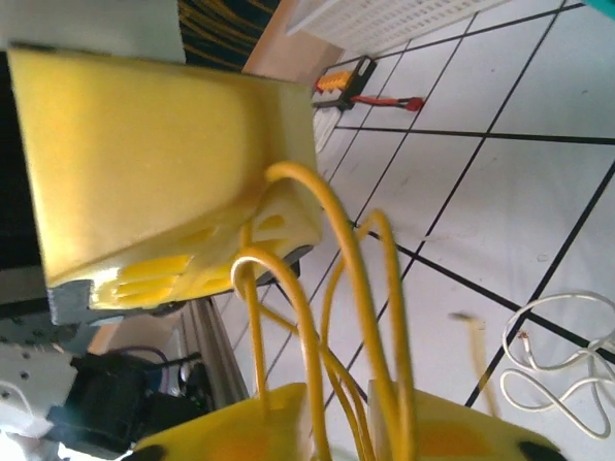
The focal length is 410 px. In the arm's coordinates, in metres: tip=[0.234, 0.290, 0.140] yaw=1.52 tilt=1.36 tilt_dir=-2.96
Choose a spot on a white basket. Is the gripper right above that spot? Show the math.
White basket: pixel (363, 26)
Where the gripper would land: (338, 402)
Gap right in the image ≈ -0.007 m (measured in the arm's xy plane; from this camera angle, the point appears right of the landing spot)
Gap up in the image ≈ 0.440 m
Image right, in the arm's axes = (cos(yaw), sin(yaw)) = (cos(1.52), sin(1.52)) = (0.051, 0.999)
Image up, in the arm's axes = (-sin(yaw), cos(yaw)) = (-0.999, 0.051)
Move = gap right × image right + gap up × image up = -0.007 × (0.051, 0.999) + 0.440 × (-0.999, 0.051) = (-0.440, 0.015) m
Goal = tip + move = (0.234, 0.290) + (-0.440, 0.015) = (-0.206, 0.305) m
Length of the move = √((-0.440)² + 0.015²) = 0.440 m
Lined up (within 0.02 m)? 0.440 ≥ 0.02, so no
